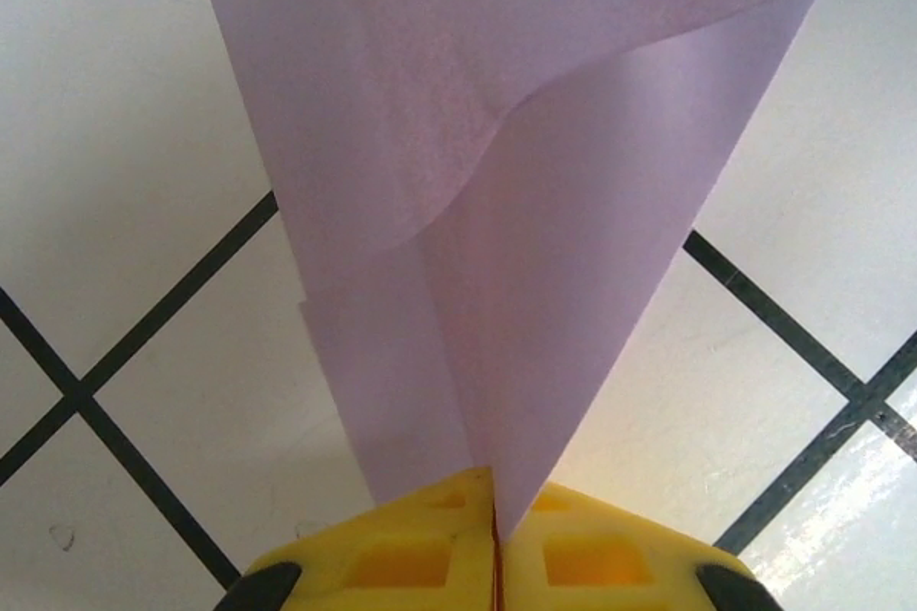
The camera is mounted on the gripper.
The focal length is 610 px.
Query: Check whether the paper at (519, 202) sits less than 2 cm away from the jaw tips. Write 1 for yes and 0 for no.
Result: 0
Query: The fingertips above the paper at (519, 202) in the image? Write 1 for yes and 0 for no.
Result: 0
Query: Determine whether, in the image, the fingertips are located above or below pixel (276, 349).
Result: below
